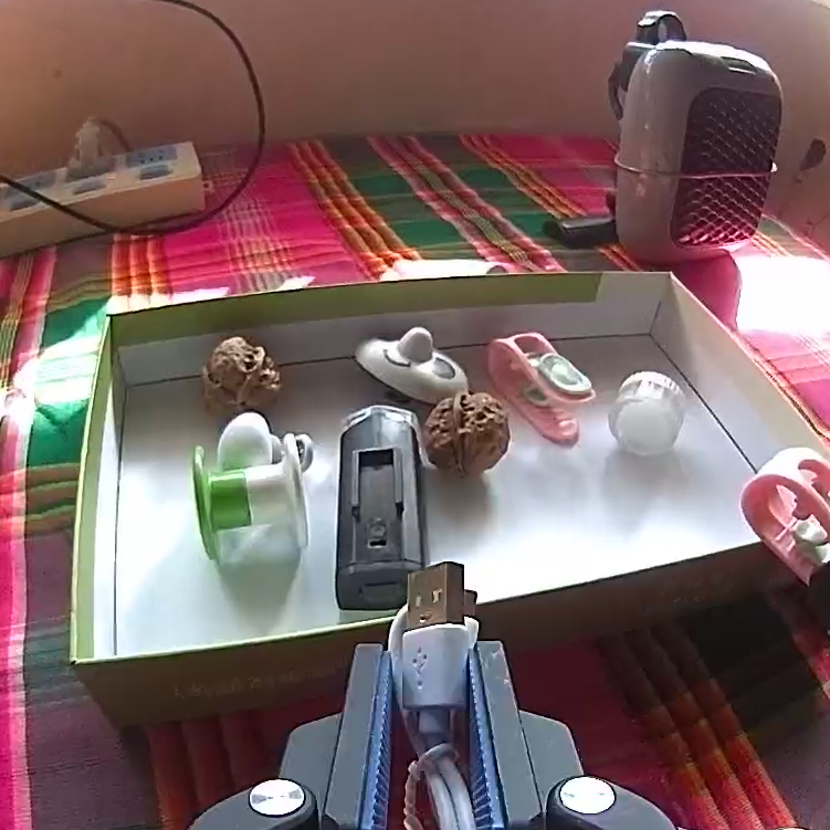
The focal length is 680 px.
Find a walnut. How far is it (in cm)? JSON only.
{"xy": [470, 424], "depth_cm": 21.9}
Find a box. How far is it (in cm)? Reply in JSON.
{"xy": [587, 539], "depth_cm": 21.9}
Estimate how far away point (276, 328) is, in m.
0.253
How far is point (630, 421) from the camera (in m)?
0.241
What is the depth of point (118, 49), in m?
0.377
